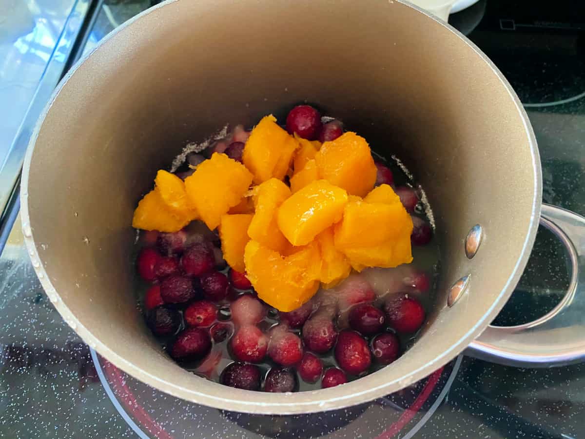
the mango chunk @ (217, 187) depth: 334 millimetres
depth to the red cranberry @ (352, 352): 312 millimetres
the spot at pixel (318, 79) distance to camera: 357 millimetres
